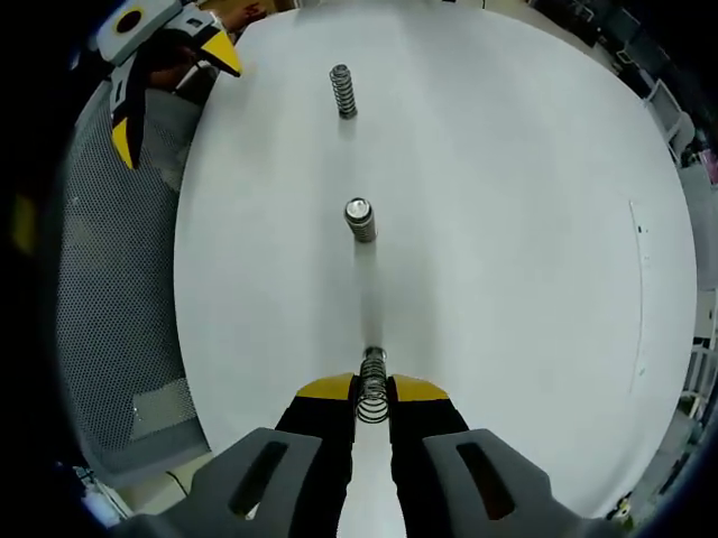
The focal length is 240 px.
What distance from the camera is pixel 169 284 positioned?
197 mm

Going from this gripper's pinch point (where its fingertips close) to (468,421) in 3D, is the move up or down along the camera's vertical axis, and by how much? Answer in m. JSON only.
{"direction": "down", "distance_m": 0.064}

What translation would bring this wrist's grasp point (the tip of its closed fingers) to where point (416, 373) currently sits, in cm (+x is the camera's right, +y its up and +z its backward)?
(3.3, -1.4, -4.0)

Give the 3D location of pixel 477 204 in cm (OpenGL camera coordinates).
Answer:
(8.8, 5.6, -17.1)

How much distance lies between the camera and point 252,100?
7.52 inches

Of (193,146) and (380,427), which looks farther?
(193,146)

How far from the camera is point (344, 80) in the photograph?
0.13 m

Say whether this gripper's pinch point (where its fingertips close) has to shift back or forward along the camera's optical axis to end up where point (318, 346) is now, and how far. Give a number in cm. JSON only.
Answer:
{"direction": "forward", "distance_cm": 4.4}

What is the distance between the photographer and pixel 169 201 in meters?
0.20

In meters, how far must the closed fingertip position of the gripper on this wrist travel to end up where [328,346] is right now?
0.06

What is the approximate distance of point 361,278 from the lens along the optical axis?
172mm

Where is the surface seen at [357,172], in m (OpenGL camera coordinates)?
(-0.009, 0.081, -0.178)

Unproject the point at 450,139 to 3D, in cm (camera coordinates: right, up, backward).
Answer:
(7.2, 11.8, -17.6)

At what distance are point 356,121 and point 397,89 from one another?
62 millimetres

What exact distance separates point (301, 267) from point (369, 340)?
7.4cm

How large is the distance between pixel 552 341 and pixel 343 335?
18.4cm

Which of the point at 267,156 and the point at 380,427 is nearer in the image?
the point at 380,427

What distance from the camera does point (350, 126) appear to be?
18.1 cm

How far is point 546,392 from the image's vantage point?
156 millimetres

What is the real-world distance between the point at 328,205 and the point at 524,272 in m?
0.17

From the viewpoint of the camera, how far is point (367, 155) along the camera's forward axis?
178 mm

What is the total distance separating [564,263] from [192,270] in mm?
348

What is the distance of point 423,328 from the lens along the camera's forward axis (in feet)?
0.55

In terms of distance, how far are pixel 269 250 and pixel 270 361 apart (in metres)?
0.09
